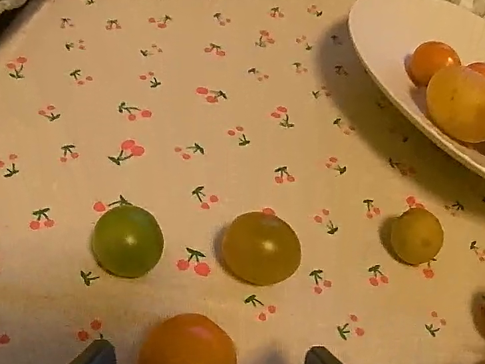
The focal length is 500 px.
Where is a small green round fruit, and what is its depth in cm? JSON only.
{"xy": [126, 242], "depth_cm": 18.4}
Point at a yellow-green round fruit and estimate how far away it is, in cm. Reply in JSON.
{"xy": [261, 247], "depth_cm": 19.2}
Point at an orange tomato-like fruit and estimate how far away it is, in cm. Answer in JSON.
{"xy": [186, 363], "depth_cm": 15.1}
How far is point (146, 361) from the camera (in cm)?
15.6
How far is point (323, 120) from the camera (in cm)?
27.6
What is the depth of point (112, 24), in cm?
29.3
